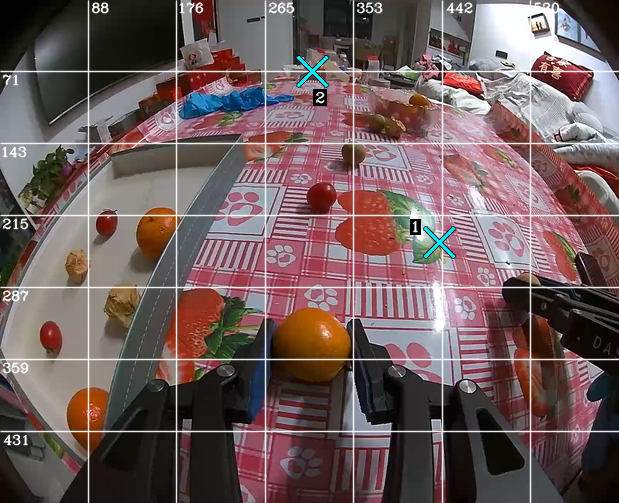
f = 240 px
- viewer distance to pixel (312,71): 628 mm
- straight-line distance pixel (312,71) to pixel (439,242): 801 mm
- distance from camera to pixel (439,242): 170 mm
